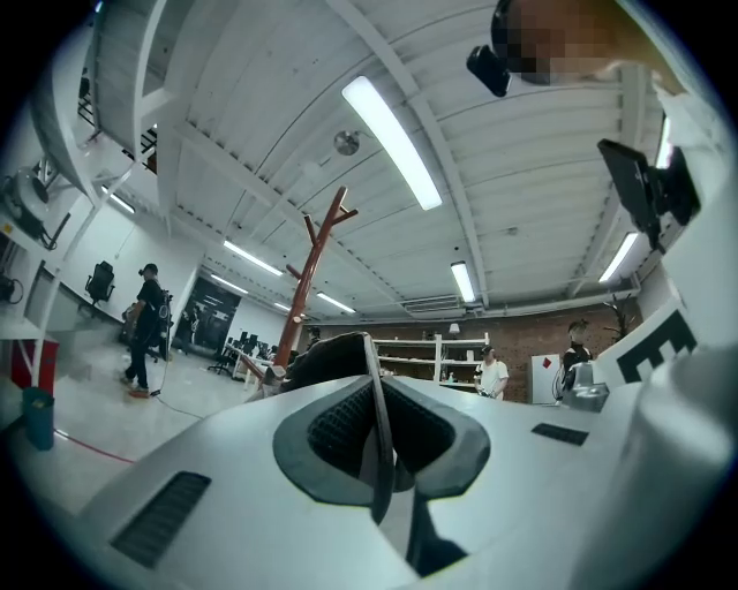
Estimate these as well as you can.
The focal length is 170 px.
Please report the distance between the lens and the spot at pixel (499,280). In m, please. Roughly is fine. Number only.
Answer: 2.21
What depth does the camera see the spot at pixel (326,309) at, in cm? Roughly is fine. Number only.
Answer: 411
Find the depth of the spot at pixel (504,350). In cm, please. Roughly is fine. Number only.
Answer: 245
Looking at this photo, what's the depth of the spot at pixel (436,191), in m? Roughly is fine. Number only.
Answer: 1.05
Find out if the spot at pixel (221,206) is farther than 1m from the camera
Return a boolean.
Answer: True
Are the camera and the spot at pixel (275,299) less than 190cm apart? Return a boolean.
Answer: False
